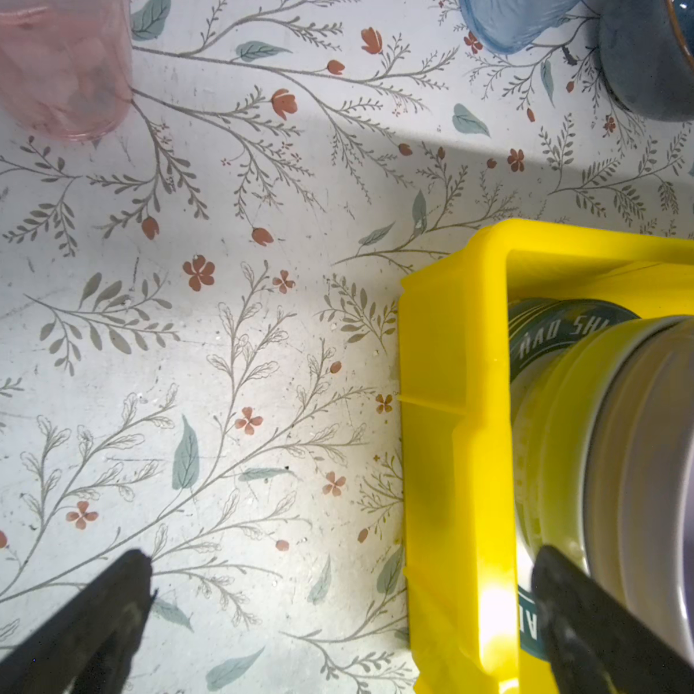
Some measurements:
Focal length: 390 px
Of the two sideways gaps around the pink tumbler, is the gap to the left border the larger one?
no

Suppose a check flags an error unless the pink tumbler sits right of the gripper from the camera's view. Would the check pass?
no

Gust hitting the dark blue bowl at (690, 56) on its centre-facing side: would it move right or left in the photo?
right

